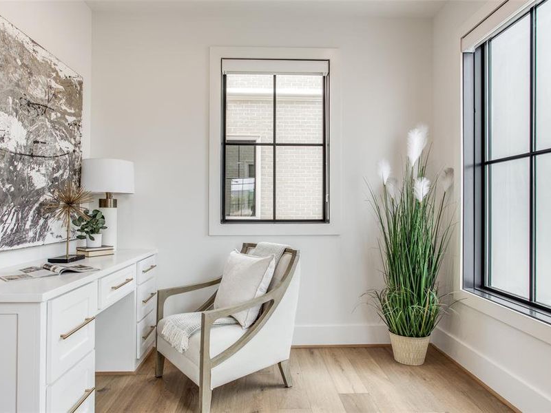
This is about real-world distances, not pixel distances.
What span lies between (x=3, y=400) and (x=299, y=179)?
2.17 m

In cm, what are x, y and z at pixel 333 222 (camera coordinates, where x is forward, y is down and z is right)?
(269, 13, 47)

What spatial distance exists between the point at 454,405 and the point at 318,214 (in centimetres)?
152

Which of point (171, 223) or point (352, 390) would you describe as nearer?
point (352, 390)

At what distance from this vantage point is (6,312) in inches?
47.5

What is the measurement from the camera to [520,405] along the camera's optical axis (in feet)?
5.96

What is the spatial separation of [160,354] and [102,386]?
38cm

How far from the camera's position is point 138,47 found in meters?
2.63

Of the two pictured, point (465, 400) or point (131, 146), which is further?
point (131, 146)

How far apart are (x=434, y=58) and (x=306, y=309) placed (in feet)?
7.53

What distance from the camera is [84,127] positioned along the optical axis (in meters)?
2.51

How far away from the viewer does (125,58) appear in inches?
103

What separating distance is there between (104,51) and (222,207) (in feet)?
5.09

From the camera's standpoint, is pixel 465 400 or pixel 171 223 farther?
pixel 171 223

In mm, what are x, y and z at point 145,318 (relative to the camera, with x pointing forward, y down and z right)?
(2341, 793, -921)

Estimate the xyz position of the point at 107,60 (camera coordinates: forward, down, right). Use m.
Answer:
(2.62, -1.16, -1.33)

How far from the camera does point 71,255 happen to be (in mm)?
1990

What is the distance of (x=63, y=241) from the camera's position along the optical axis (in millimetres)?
2220

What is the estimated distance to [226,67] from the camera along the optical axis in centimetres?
265

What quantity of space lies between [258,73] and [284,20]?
470 millimetres

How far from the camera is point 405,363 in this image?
7.82 feet
